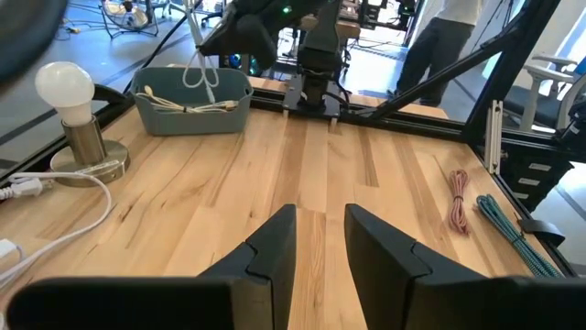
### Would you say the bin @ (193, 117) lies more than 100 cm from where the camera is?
No

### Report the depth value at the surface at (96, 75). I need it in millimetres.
2642 mm, roughly.

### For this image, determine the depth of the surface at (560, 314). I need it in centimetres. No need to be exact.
About 4 cm.

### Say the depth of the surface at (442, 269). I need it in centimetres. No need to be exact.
Looks like 6 cm.

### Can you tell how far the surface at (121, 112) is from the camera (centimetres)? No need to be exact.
Close to 57 cm.

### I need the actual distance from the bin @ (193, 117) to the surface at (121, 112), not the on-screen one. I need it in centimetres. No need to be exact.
About 17 cm.

